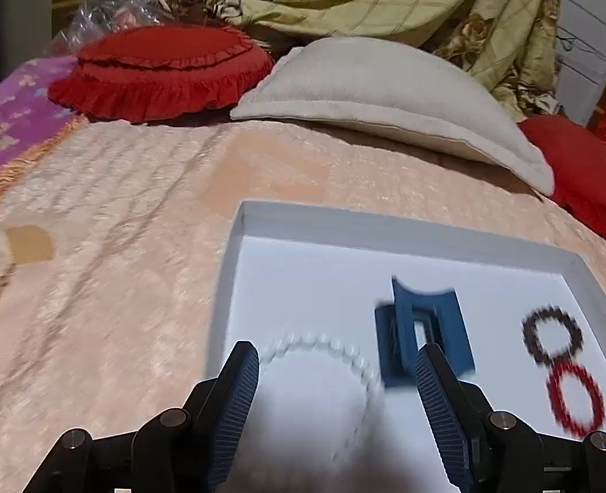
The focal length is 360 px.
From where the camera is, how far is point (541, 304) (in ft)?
0.879

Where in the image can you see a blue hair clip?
(421, 340)

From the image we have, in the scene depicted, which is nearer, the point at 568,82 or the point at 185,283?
the point at 185,283

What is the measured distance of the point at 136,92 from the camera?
38.4 cm

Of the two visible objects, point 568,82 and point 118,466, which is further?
point 568,82

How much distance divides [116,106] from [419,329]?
0.430 m

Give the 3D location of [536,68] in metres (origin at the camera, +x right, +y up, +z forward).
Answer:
(0.680, 0.552, 0.799)

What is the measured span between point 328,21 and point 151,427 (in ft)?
3.052

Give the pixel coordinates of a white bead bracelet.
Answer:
[329,380]

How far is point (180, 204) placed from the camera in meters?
0.270

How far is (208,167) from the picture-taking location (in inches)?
12.24

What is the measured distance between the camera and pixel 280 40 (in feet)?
2.431

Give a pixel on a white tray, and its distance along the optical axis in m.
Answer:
(248,236), 0.272 m

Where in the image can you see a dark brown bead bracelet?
[551,337]

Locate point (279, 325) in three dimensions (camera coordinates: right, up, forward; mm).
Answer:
(-15, -49, 217)

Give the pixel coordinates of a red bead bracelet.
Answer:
(574, 401)

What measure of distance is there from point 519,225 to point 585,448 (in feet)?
1.220

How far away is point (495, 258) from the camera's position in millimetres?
291

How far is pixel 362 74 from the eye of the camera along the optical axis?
1.342 feet

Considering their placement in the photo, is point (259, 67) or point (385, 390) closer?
point (385, 390)

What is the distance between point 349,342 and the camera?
0.214 m

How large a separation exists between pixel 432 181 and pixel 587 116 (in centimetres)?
119.7
